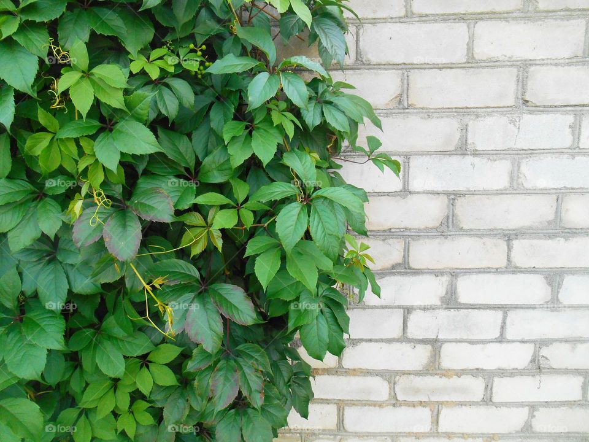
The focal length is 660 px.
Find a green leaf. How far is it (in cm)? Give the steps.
Pixel: (204, 323)
Edge pixels: (196, 295), (213, 352)
Size in the image = √((213 - 196)² + (352 - 295)²) = 59 px
Actual size ≈ 11.8 cm
Distance = focal length · actual size / size in the image = 660 · 11.8 / 59 = 132.0 cm
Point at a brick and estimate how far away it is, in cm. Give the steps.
Pixel: (462, 88)
Edge pixels: (410, 89), (515, 86)
Size in the image = √((515 - 410)² + (89 - 86)²) = 105 px
Actual size ≈ 25.9 cm
Distance = focal length · actual size / size in the image = 660 · 25.9 / 105 = 162.8 cm
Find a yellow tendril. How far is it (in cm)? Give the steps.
Pixel: (99, 204)
Edge pixels: (94, 226), (101, 190)
Size in the image = √((101 - 94)² + (226 - 190)²) = 37 px
Actual size ≈ 7.2 cm
Distance = focal length · actual size / size in the image = 660 · 7.2 / 37 = 128.4 cm
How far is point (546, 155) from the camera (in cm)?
164.8
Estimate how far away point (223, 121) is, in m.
1.38
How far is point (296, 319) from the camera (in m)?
1.38
